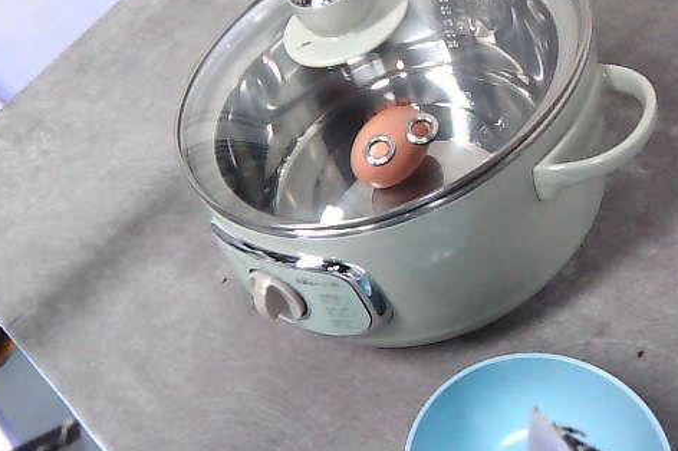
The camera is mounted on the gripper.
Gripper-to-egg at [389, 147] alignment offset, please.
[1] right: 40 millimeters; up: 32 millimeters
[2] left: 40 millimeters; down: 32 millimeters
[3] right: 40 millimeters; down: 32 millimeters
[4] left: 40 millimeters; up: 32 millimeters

[1] right: 40 millimeters; up: 32 millimeters

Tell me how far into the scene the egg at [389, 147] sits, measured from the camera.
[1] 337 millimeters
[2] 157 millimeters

[1] 337 millimeters

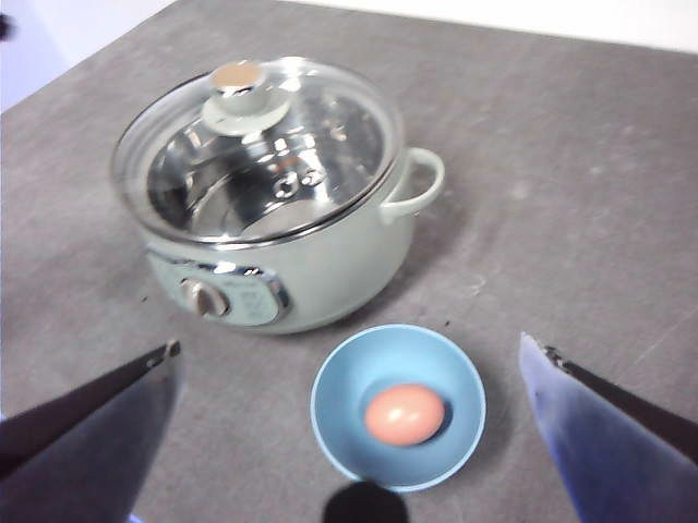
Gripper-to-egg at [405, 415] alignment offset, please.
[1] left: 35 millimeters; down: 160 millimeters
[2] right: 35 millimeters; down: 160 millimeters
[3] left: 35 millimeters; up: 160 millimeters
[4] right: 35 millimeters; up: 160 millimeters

[2] right: 35 millimeters; down: 160 millimeters

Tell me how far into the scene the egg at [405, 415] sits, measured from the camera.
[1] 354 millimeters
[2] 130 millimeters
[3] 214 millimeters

[1] 354 millimeters

